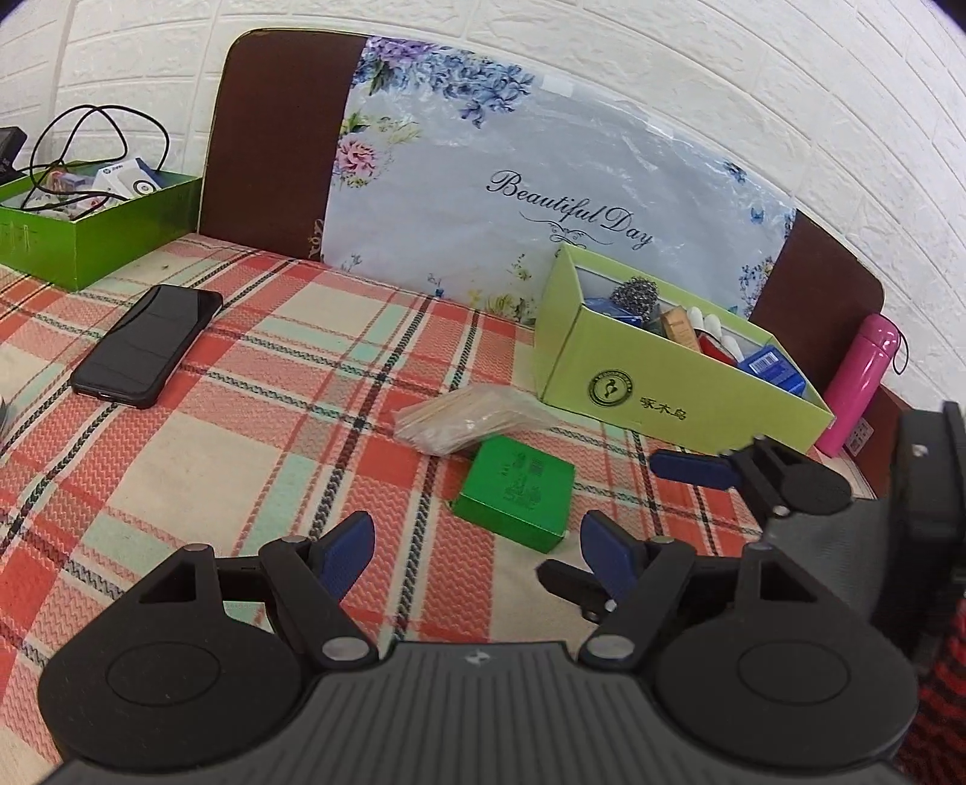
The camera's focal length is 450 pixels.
A robot ignoring depth compares the image sizes of the black phone and the pink bottle seen at [858, 387]. Would it underestimate or overestimate the true size of the pink bottle seen at [858, 387] relative to the black phone?
a: underestimate
b: overestimate

a

Seen from the camera, does reaching the black phone from its left put the hand between the pink bottle seen at [858, 387] and the black phone?
a: yes
b: no

b

At a constant speed, which of the black phone or the pink bottle seen at [858, 387] would the camera reach later if heading straight for it?
a: the black phone
b: the pink bottle

b

Turn this picture through a full turn: is the black phone then on the left or right of it?
a: left
b: right

a

